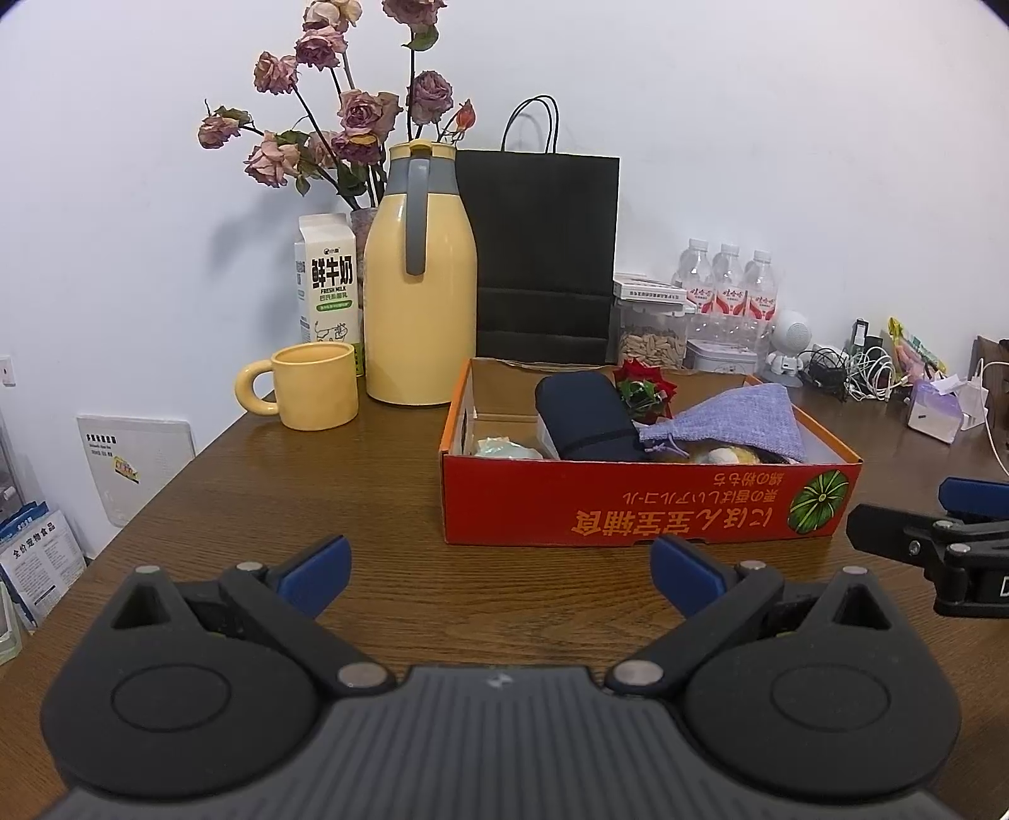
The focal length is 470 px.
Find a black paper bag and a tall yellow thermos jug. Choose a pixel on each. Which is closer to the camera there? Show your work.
Black paper bag: at (541, 214), depth ~ 60.2 cm
Tall yellow thermos jug: at (422, 248), depth ~ 45.8 cm
Depths: 45.8 < 60.2
Answer: tall yellow thermos jug
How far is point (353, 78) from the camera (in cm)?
59.9
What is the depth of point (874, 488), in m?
0.389
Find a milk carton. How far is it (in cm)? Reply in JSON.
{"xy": [323, 248], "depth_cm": 55.5}
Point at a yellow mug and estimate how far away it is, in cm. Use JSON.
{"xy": [316, 374], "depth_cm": 45.6}
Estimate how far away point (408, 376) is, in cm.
53.1
